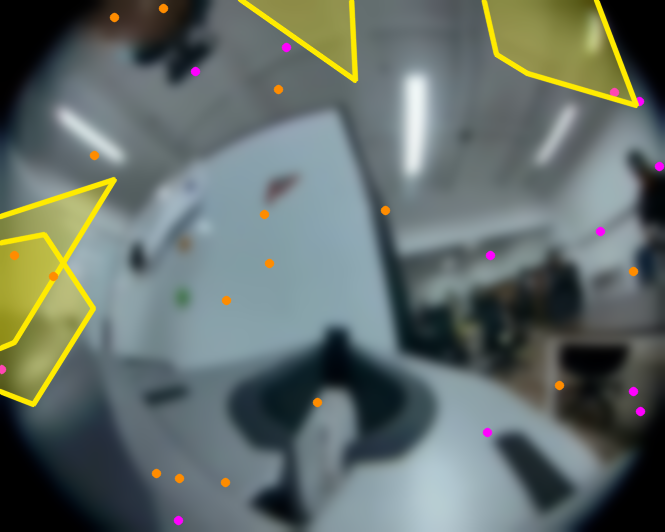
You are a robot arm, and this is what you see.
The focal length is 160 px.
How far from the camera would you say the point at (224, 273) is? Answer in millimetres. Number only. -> 214
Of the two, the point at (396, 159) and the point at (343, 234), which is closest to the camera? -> point at (343, 234)
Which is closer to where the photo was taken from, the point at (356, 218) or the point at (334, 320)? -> point at (334, 320)
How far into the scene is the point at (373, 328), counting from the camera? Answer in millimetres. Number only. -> 162
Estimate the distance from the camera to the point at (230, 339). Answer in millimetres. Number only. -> 180
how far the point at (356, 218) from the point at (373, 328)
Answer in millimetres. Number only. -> 141
